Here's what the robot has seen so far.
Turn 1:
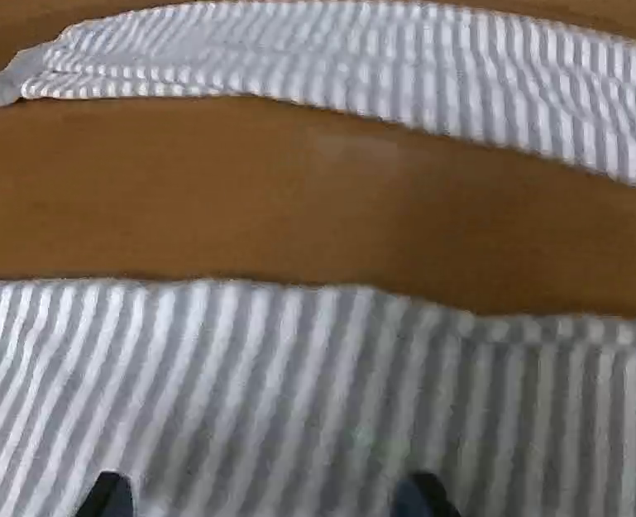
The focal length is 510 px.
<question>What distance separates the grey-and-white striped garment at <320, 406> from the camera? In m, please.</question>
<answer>0.154 meters</answer>
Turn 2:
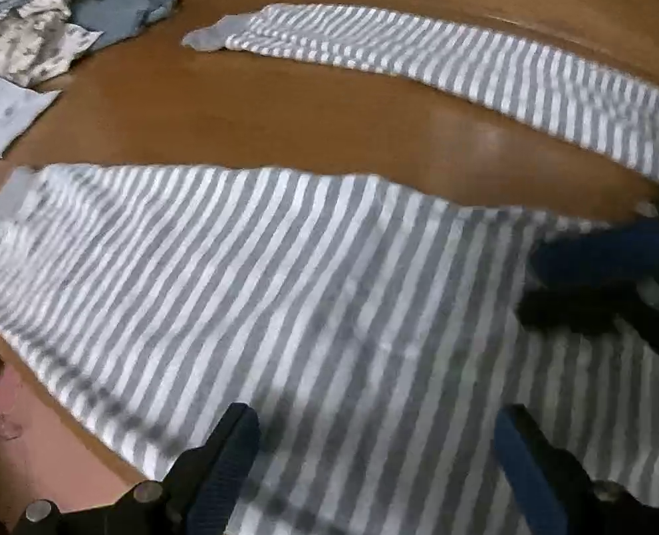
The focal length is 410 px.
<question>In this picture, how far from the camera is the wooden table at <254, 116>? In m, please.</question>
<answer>0.254 meters</answer>
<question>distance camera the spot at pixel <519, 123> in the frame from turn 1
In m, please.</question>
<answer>0.218 meters</answer>
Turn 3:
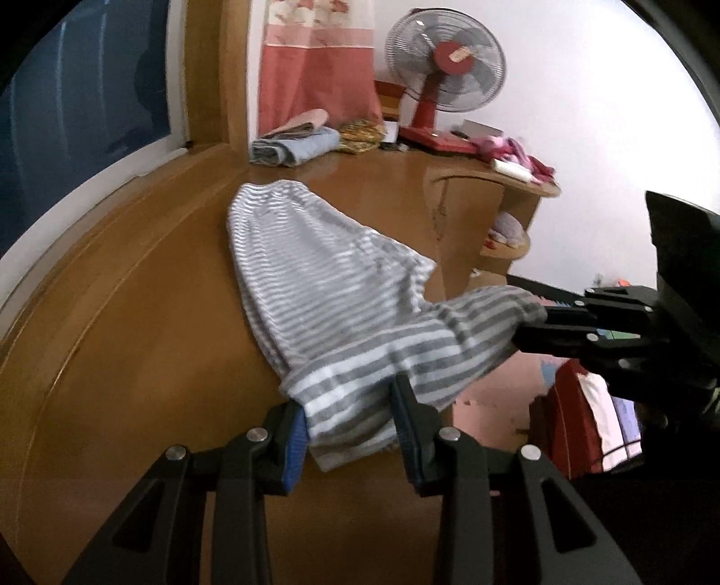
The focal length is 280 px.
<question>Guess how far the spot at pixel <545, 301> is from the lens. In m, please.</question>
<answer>1.448 meters</answer>
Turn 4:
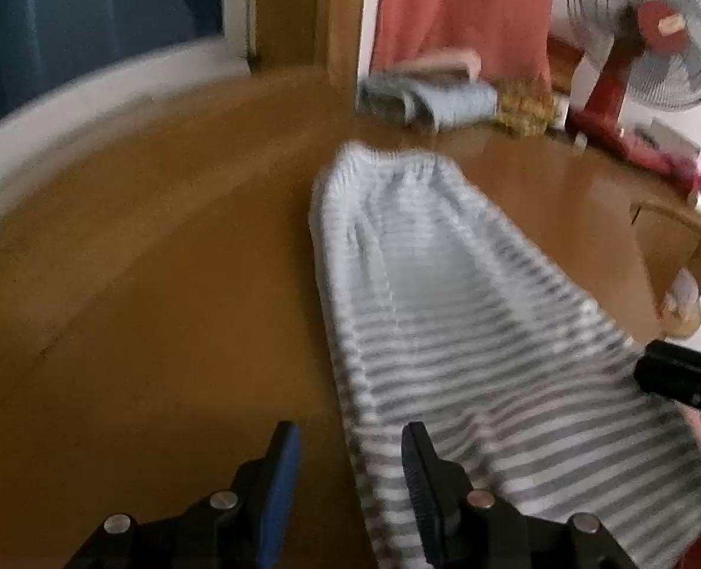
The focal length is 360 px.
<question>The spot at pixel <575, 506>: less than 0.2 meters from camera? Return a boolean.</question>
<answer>true</answer>
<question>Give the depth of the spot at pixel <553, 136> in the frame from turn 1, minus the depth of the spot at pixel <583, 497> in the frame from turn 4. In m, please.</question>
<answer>0.093 meters</answer>
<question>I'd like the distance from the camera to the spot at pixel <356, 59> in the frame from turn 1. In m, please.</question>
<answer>0.255 meters</answer>
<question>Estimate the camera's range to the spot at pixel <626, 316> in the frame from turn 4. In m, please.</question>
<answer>0.243 meters</answer>
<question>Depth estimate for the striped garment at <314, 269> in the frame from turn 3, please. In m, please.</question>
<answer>0.310 meters</answer>
